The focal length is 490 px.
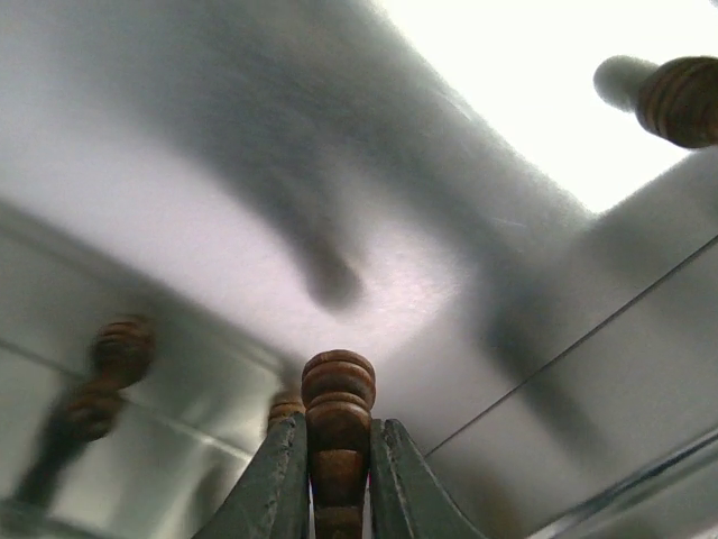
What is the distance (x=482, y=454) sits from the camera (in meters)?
0.146

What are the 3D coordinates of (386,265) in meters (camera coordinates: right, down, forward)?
(0.007, -0.001, 0.122)

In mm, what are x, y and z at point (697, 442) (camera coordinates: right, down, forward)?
(69, 35, 103)

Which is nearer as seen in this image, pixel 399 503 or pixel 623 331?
pixel 399 503

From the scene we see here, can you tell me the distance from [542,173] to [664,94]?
2.6 centimetres

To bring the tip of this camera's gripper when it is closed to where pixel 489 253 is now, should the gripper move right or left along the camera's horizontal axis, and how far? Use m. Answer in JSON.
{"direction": "right", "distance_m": 0.036}

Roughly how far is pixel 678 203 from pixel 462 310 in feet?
0.183

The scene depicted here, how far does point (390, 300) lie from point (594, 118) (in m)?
0.062

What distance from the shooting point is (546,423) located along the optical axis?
0.134 metres

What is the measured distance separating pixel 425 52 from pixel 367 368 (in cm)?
6.8

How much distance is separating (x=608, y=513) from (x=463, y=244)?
6.7cm

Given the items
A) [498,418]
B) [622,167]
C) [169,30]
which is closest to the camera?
[169,30]

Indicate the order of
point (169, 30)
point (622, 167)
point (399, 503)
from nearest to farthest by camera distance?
point (399, 503) < point (169, 30) < point (622, 167)

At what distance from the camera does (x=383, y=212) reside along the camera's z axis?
11.4cm

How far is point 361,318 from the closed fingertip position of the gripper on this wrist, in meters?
0.042

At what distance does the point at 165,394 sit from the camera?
0.463 feet

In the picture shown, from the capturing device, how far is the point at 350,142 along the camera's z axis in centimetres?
10.5

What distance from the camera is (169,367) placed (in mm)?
135

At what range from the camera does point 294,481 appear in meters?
0.068

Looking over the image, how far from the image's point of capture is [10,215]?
0.109 metres

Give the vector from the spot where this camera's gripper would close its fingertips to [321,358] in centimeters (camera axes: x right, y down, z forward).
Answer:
(-0.4, -1.4, 1.5)

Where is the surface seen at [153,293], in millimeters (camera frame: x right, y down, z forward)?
(-54, 6, 123)

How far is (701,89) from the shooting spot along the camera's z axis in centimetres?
9.2

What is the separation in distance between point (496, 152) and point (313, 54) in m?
0.044

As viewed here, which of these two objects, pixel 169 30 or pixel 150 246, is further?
pixel 150 246

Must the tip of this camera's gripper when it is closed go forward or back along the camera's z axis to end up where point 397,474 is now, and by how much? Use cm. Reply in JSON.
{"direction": "back", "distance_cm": 2.8}

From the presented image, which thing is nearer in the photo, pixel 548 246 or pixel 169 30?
pixel 169 30
